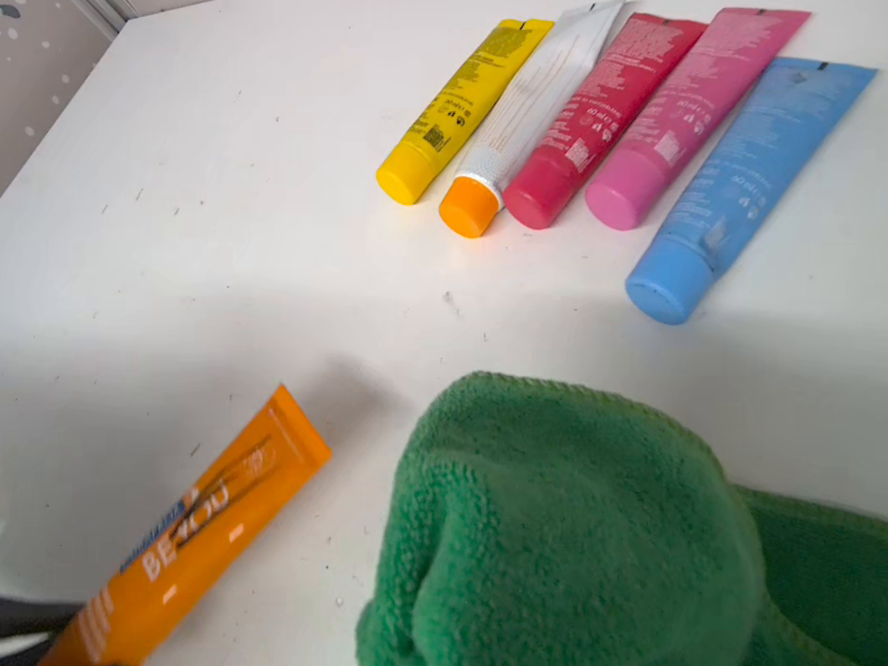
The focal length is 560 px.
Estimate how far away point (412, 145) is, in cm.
32.3
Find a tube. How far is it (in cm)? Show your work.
Pixel: (208, 534)
Edges: (156, 539), (210, 587)
Size in the image = sqrt((210 - 156)^2 + (587 - 539)^2) = 72 px
Physical size ≈ 2.7 cm
Depth = focal length * physical size / size in the image = 560 * 2.7 / 72 = 21.0 cm
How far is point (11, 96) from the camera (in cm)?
65.1
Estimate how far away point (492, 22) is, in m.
0.387
